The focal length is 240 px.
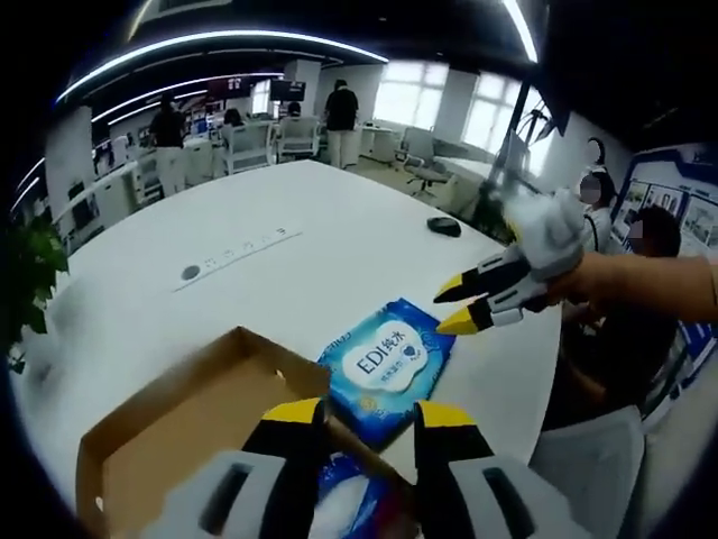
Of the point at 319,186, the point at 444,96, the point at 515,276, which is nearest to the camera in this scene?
the point at 515,276

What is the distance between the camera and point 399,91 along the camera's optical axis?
3.43m

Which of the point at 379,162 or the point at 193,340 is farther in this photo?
the point at 379,162

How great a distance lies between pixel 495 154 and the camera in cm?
315.6

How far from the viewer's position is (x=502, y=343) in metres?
0.34

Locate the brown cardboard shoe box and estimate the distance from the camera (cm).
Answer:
[191,432], 14.4 cm

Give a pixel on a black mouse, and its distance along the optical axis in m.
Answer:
(445, 225), 0.587 m

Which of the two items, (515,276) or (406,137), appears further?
(406,137)

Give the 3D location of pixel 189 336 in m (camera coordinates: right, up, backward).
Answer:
(-0.257, -0.062, -0.259)

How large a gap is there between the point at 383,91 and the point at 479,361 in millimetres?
5387

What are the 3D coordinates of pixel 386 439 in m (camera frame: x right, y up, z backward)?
(0.017, -0.158, -0.219)

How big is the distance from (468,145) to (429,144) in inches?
28.62

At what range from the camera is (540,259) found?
0.17 m

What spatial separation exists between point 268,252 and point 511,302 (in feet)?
1.33

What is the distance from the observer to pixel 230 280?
0.35 metres

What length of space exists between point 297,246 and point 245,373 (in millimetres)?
289

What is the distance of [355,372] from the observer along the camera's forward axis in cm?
23.6

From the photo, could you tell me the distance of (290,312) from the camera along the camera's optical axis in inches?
12.83

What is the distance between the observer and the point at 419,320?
1.013 ft

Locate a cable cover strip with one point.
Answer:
[231,258]

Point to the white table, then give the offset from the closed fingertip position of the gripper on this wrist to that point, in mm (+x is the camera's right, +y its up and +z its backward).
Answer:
(259, 225), offset (-253, 207, -365)
